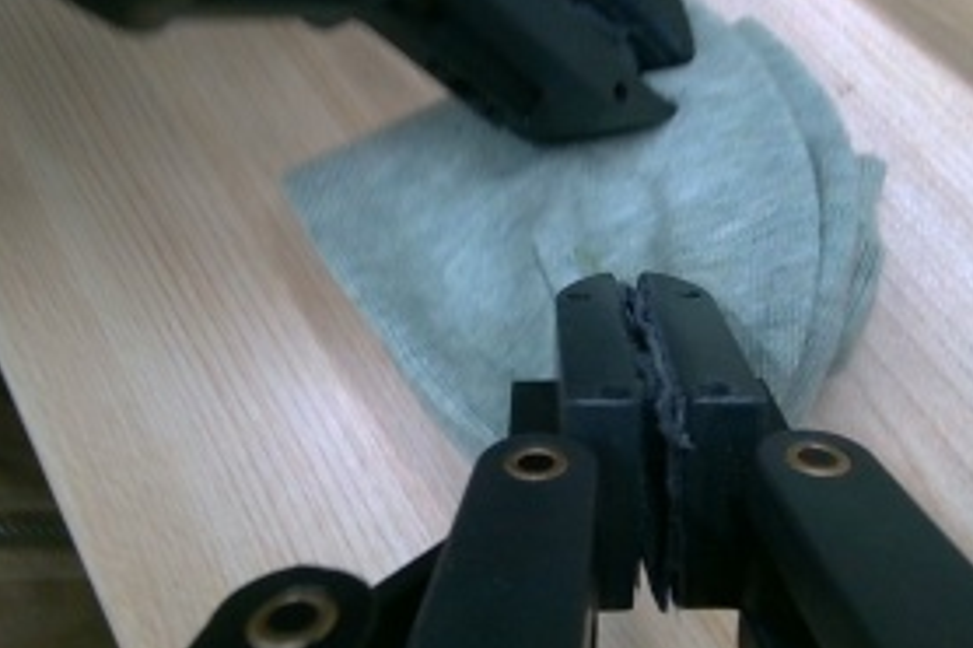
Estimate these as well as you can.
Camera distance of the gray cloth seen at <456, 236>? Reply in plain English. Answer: The gray cloth seen at <456, 236> sits 11.4 centimeters from the camera.
